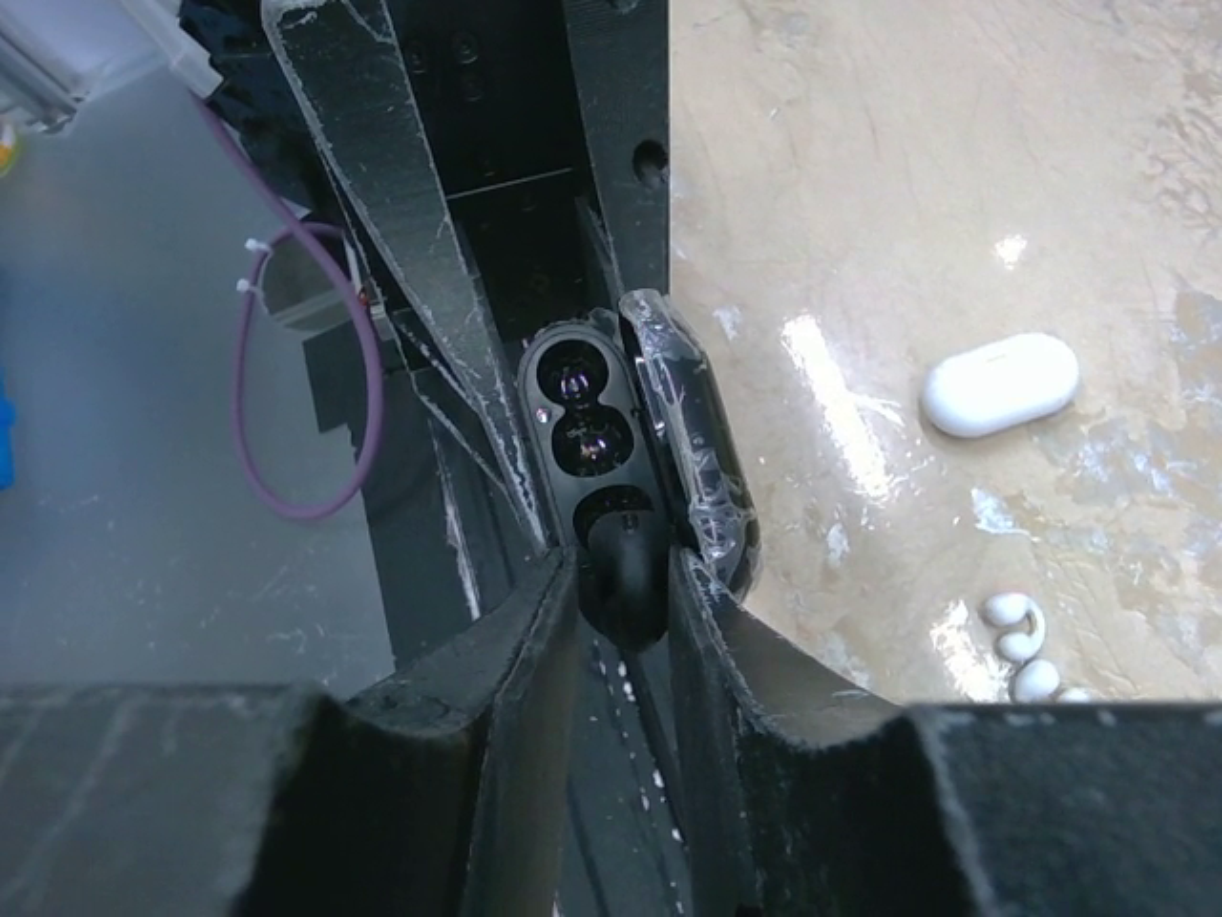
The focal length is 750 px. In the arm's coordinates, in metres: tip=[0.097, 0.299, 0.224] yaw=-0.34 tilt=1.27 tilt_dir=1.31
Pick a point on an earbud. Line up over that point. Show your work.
Earbud: pixel (1016, 648)
Where the gripper would land: (619, 560)
Offset right in the picture ≈ 0.117 m
Offset up in the picture ≈ 0.008 m (as if seen from straight overhead; perspective puts the point's pixel below the landing spot)
Picture right, in the arm's axes = (cos(yaw), sin(yaw)) = (cos(-0.34), sin(-0.34)) = (0.943, -0.333)
Picture up, in the arm's axes = (-sin(yaw), cos(yaw)) = (0.333, 0.943)
Move = offset right × picture right + offset up × picture up = 0.117 × (0.943, -0.333) + 0.008 × (0.333, 0.943) = (0.113, -0.031) m
Goal = tip + move = (0.097, 0.299) + (0.113, -0.031) = (0.210, 0.268) m
Distance to move = √(0.113² + (-0.031)²) = 0.117 m
Already lined up (within 0.02 m)? 0.117 ≥ 0.02, so no
